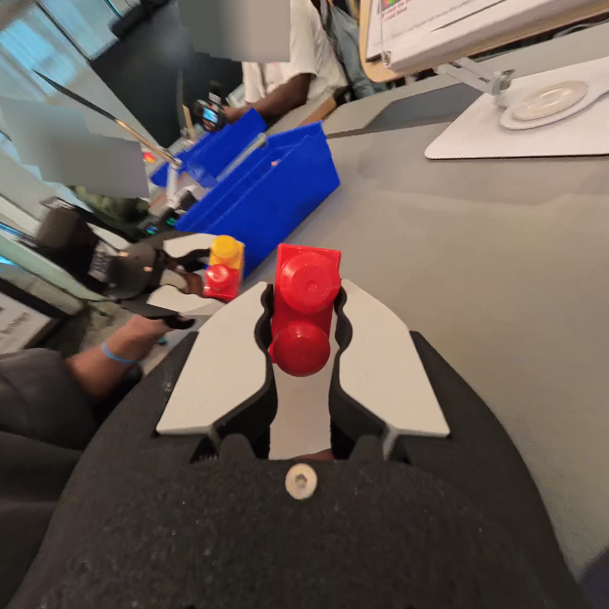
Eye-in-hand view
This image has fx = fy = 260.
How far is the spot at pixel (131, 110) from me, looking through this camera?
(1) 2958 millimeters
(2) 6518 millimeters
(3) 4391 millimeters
1
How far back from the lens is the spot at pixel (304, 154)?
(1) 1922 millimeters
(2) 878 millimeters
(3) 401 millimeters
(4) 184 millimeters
3
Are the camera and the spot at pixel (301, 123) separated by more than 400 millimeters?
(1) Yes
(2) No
1
